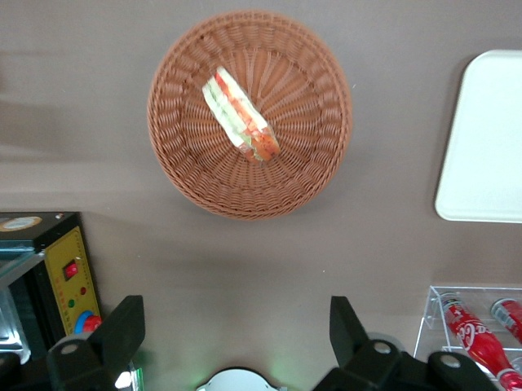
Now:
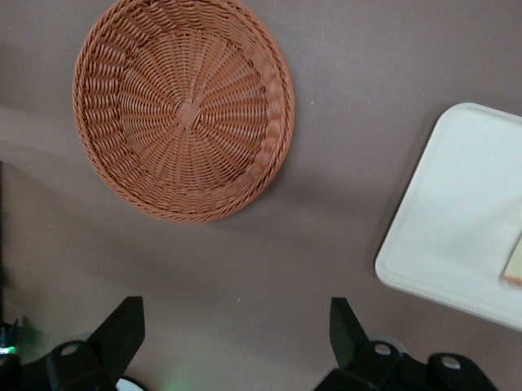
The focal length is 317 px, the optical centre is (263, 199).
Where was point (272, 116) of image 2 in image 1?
[326, 106]
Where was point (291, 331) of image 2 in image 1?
[374, 283]
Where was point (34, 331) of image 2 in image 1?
[144, 352]
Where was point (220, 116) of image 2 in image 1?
[280, 117]
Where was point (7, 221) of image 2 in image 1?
[98, 264]
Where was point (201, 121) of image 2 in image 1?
hidden
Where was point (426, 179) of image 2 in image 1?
[465, 123]
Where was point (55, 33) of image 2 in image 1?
[108, 84]
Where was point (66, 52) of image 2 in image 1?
[122, 97]
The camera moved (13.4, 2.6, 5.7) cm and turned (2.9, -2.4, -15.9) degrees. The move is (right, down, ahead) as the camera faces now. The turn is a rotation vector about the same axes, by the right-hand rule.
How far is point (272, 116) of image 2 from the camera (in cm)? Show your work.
Same point in image 1: (326, 106)
Lens distortion: small
Without the rotation = (326, 106) rotated by (-2.9, 2.4, 15.9) degrees = (360, 145)
Parallax in x = 360 - 272 = 88 px
Pixels from centre = 360 - 263 = 97 px
Depth = (focal length * move right - pixels from centre * move ahead) / parallax = (317 * 13.4 - 97 * 5.7) / 88 = (4247.8 - 552.9) / 88 = 3694.9 / 88 = 42.0 cm
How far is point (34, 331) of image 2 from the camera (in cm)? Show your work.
Same point in image 1: (144, 352)
Lens distortion: small
Without the rotation = (144, 352) rotated by (-2.9, 2.4, 15.9) degrees = (117, 332)
Parallax in x = 117 - 34 = 83 px
Pixels from centre = 117 - 263 = -146 px
Depth = (focal length * move right - pixels from centre * move ahead) / parallax = (317 * 13.4 - (-146) * 5.7) / 83 = (4247.8 - (-832.2)) / 83 = 5080 / 83 = 61.2 cm
